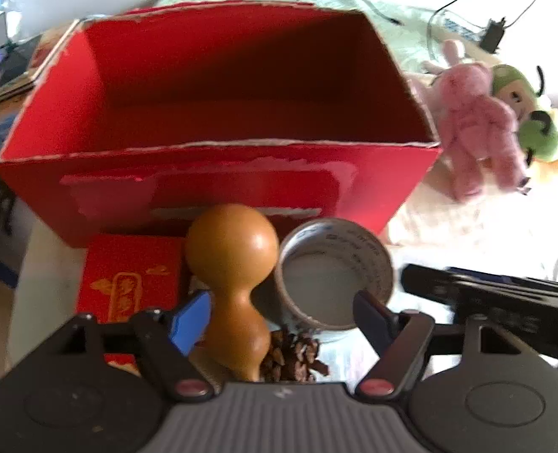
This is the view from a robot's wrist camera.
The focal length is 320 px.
the wooden gourd near x=233, y=259 distance from lens (centimetres): 17.3
the pink plush bear near x=478, y=128 camera distance (centimetres): 26.3
the pine cone near x=297, y=356-to-green-and-yellow plush near x=530, y=116 depth gap (centimetres): 3.9
far object the flat red packet near x=127, y=276 vs the printed tape roll near x=335, y=271: printed tape roll
